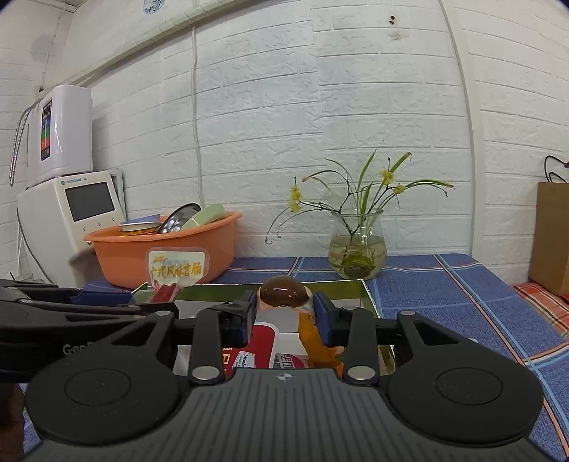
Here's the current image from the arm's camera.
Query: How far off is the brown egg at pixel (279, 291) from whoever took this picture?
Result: approximately 136 mm
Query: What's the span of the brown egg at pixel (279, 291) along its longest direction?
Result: approximately 25 mm
